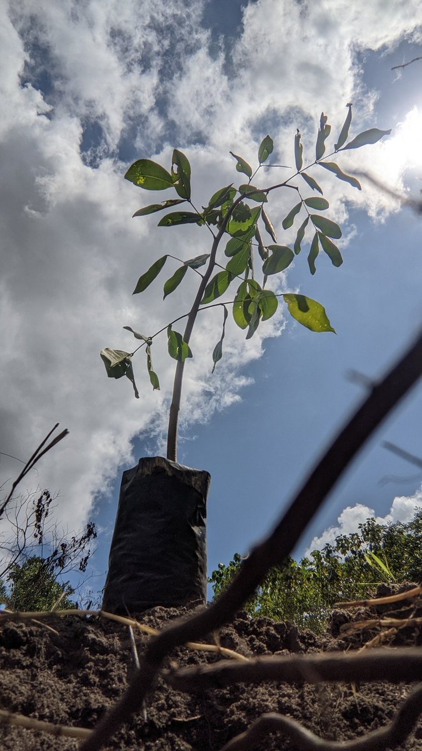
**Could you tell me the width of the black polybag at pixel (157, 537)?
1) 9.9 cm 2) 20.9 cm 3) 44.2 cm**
1)

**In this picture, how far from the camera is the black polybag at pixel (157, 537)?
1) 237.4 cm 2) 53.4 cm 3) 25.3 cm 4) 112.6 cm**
2)

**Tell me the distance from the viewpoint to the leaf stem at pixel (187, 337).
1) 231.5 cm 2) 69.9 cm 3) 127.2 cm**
2)

